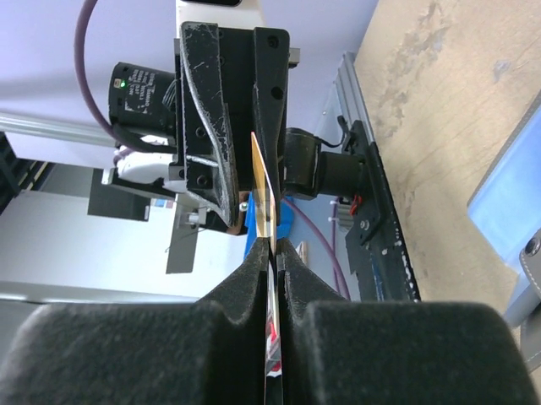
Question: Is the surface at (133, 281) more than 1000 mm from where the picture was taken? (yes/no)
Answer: yes

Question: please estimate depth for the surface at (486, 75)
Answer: 273 mm

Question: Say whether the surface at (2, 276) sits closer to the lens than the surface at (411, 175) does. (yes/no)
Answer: no

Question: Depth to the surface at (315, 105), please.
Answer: 753 mm

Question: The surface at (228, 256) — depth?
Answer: 3055 mm

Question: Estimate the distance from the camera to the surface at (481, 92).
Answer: 276 mm

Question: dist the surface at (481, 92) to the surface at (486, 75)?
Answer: 14 mm

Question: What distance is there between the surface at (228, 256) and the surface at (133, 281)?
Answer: 852 mm

